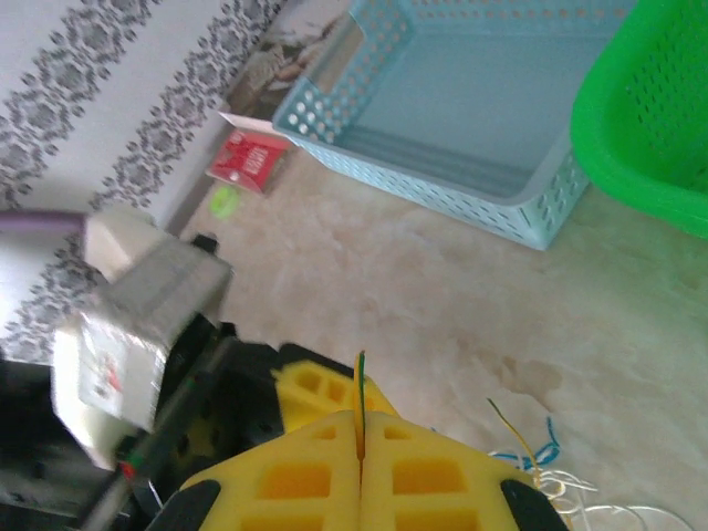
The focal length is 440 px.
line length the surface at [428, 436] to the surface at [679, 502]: 227 mm
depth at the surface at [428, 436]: 78 mm
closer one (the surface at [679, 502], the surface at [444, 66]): the surface at [679, 502]
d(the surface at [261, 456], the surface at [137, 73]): 648 mm
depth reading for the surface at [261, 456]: 71 mm
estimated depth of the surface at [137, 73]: 578 mm
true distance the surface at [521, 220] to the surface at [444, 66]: 253 mm
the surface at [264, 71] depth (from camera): 594 mm
